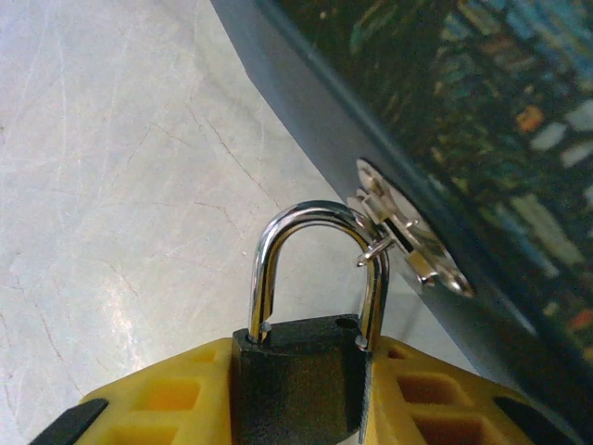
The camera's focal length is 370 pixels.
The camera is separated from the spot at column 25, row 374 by 12.6cm.
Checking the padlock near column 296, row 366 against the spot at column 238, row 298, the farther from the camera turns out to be the spot at column 238, row 298.
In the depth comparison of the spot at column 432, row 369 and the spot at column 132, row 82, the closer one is the spot at column 432, row 369.
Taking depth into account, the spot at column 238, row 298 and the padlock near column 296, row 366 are 4.6cm apart.
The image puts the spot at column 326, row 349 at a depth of 7.9cm.
